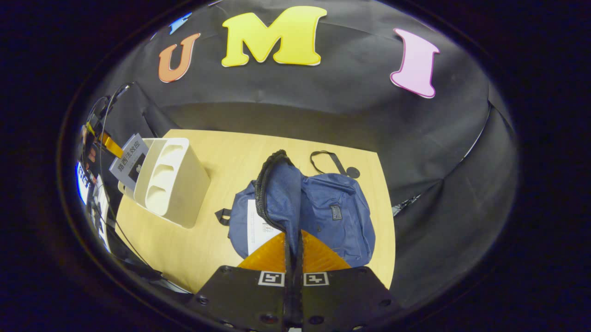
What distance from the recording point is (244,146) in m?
0.619

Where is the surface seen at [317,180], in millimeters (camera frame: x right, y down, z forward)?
(74, -2, 449)

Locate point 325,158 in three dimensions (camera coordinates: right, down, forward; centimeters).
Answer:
(13.1, -10.1, 59.7)

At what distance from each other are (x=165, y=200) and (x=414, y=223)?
112.7 cm

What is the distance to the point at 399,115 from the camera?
394 mm

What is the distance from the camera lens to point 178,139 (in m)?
0.332

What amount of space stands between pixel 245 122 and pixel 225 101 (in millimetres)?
151

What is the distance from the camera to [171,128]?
0.693 m

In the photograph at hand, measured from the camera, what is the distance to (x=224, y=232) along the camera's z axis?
15.05 inches

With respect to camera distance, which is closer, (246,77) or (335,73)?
(335,73)

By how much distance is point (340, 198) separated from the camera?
17.07 inches

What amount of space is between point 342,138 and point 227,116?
0.516 m

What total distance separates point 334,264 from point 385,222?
0.460 meters

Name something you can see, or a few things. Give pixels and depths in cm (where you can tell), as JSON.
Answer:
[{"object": "blue schoolbag", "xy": [337, 212], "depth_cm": 40.8}, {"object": "bookshelf", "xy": [175, 184], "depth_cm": 28.1}, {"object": "wooden table", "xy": [231, 152], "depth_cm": 59.2}, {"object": "white book", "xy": [258, 228]}]

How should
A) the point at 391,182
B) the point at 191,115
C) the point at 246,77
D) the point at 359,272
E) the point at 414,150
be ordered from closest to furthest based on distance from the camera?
the point at 359,272 < the point at 246,77 < the point at 414,150 < the point at 191,115 < the point at 391,182

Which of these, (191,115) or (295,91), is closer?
(295,91)

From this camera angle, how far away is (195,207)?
0.387 metres

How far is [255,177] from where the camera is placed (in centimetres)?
51.1
